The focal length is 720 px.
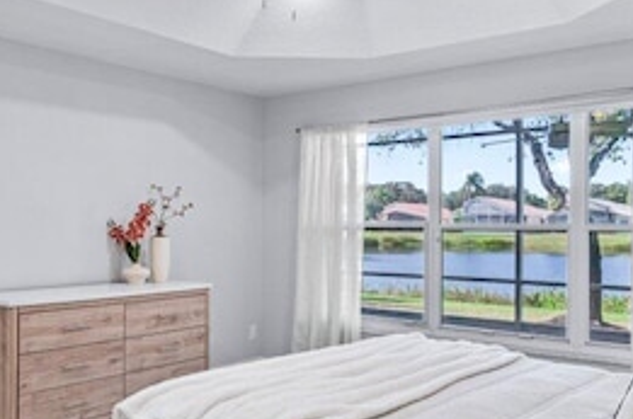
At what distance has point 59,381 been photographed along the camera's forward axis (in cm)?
363

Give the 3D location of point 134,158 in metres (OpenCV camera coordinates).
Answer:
(-1.28, -0.36, 4.87)

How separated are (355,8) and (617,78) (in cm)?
157

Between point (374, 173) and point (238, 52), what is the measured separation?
65.1 inches

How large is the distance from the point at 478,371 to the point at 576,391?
35cm

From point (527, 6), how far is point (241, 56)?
165cm

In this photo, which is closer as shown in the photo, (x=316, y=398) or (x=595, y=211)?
(x=316, y=398)

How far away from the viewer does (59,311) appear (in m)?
3.62

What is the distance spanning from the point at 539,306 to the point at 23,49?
3722mm

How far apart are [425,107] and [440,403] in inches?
123

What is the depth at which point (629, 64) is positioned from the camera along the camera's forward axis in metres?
4.68

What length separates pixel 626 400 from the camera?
2.20 metres

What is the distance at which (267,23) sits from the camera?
4586 mm

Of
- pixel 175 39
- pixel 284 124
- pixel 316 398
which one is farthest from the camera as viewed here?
pixel 284 124

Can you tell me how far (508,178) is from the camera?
17.3 feet

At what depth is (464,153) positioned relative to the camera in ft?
17.8

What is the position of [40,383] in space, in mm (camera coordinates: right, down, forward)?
(-1449, 917, 3526)

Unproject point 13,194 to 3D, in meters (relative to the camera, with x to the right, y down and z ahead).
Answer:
(-1.81, -0.09, 4.01)

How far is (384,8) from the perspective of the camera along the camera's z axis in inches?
177

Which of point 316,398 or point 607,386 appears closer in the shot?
point 316,398

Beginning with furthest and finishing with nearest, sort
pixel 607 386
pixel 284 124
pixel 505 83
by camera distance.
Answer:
pixel 284 124 > pixel 505 83 > pixel 607 386

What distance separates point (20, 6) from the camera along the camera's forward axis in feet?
11.2
